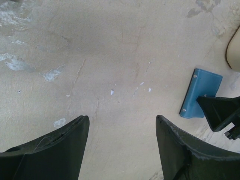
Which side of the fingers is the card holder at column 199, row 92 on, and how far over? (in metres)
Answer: Right 0.151 m.
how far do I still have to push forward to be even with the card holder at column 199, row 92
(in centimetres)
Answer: 14.0 cm.
